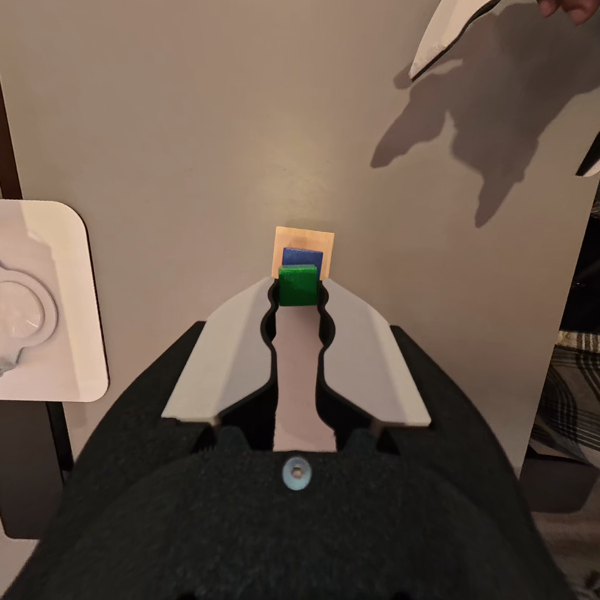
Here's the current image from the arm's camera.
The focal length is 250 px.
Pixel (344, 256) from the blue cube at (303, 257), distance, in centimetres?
approx. 12.1 centimetres
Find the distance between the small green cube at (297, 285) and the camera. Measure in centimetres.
approx. 13.0 centimetres
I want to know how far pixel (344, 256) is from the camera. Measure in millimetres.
approx. 268 millimetres
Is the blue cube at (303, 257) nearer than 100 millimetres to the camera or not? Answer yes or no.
no
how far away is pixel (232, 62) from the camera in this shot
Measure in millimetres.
approx. 230 millimetres
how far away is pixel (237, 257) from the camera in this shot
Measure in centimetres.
approx. 26.9 centimetres
